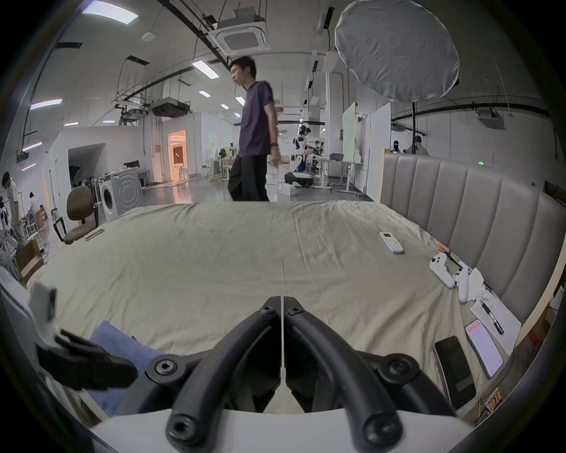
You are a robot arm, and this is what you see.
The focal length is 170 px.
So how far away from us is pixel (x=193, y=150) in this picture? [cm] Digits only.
597
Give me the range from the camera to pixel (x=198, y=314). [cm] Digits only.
28
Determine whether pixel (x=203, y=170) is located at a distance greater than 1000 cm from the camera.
No
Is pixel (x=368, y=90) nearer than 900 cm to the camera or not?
Yes
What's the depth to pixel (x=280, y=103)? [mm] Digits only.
6323
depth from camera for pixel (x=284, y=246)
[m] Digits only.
0.54
